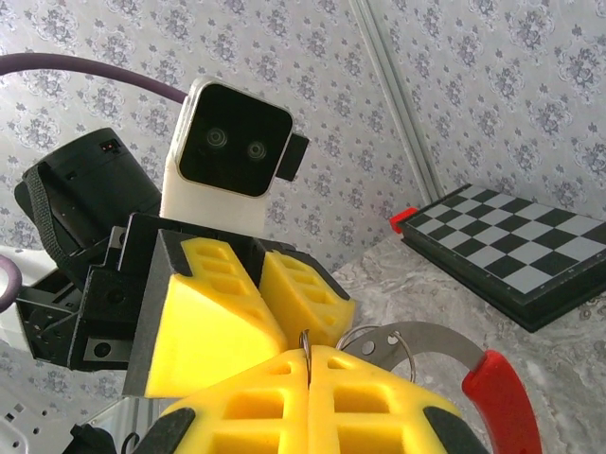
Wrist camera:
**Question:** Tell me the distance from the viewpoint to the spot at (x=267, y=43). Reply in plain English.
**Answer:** Around 708 millimetres.

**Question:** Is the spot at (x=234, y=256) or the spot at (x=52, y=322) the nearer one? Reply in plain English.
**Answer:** It's the spot at (x=234, y=256).

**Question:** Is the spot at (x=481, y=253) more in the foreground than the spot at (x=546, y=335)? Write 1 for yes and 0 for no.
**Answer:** 0

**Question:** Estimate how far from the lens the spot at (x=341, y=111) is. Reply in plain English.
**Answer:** Looks like 784 millimetres.

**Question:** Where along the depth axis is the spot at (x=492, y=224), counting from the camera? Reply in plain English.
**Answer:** That's 598 millimetres.

